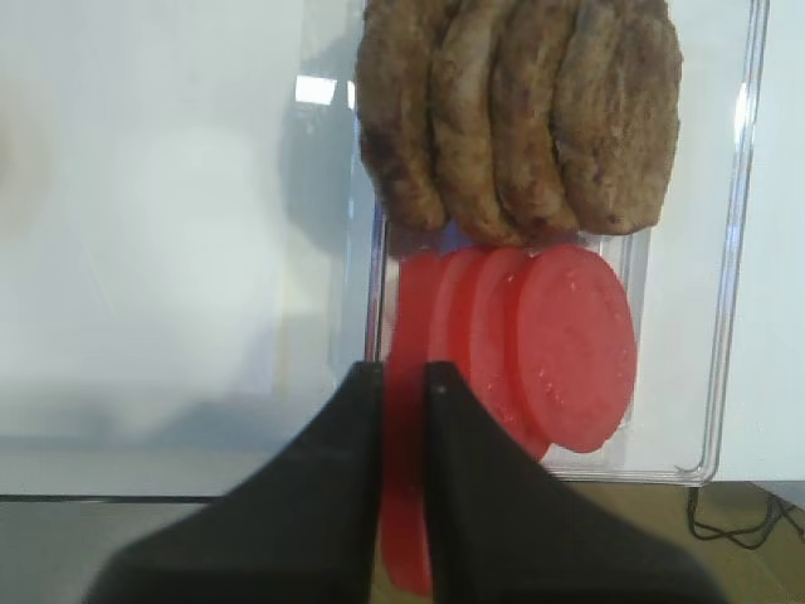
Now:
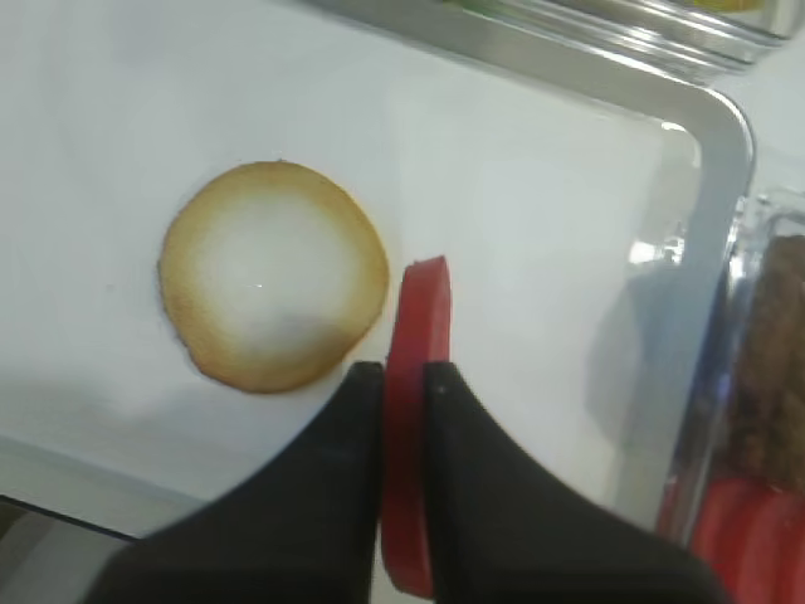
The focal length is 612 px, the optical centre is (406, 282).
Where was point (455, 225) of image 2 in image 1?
[71, 32]
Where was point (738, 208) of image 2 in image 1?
out of view
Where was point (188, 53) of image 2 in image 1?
out of view
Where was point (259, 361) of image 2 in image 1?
out of view
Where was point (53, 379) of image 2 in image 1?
out of view
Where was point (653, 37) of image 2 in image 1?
out of view
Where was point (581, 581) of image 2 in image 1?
on the gripper
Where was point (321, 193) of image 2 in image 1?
out of view
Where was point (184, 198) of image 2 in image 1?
out of view
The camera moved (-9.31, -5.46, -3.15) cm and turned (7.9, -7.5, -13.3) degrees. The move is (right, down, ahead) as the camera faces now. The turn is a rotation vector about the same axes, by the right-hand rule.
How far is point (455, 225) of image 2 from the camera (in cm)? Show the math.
In image 1: (71, 32)
Lens distortion: small
With the camera's turn undone = (71, 32) rotated by (-7.9, 7.5, 13.3) degrees = (231, 82)
Parallax in x = 231 - 455 = -224 px
Pixels from centre = 231 - 406 = -175 px
Depth = (focal length · move right - pixels from centre · move ahead) / parallax = (612 · (-9.31) - (-175) · (-3.15)) / (-224) = (-5697.72 - 551.25) / (-224) = -6248.97 / (-224) = 27.9 cm
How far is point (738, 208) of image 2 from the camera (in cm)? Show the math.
In image 1: out of view, so can't triangulate
Depth by eye ≈ 26.6 cm
